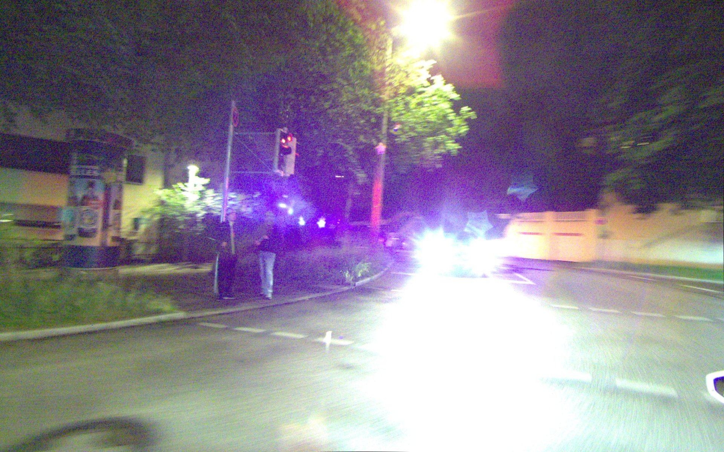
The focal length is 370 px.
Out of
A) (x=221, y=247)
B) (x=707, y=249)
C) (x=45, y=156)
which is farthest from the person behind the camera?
(x=707, y=249)

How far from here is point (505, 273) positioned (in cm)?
1274

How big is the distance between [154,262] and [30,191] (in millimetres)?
5287

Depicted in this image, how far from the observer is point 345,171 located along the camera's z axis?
1771 cm

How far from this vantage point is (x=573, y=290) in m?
9.62

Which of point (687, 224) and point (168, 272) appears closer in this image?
point (168, 272)

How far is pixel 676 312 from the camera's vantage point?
7.20 meters

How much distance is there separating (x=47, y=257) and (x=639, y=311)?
17.8m

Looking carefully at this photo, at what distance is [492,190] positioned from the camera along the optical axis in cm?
3568

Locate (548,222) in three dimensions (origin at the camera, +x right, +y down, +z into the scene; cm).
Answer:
(1453, -49, 2943)

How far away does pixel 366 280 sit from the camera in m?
10.1

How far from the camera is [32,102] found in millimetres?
6832

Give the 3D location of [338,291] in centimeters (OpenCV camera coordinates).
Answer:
(-62, 141, 866)

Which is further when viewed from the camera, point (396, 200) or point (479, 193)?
point (396, 200)

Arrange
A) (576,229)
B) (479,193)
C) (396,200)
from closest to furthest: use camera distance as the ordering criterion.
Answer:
(576,229) < (479,193) < (396,200)

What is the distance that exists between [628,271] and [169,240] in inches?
835

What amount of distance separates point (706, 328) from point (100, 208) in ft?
46.8

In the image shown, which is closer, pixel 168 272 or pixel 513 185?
pixel 168 272

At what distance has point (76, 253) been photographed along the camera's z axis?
10.5 metres

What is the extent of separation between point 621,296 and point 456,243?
5092 millimetres

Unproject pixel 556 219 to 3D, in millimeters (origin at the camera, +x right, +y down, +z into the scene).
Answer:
(14904, -678, 28902)

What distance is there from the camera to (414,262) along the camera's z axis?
1550 centimetres

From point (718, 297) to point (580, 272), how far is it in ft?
17.2
